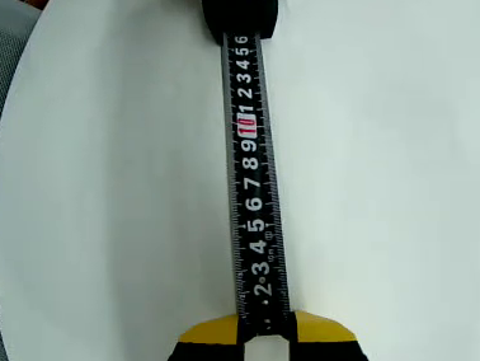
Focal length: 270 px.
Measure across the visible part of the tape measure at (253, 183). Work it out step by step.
Actual span ≈ 2.2 cm
Opposite edges: (229, 186), (275, 182)
Span in pixels = √((275 - 229)² + (186 - 182)²) = 46 px
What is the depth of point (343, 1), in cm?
15.9
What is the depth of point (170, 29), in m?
0.162
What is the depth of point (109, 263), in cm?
13.4
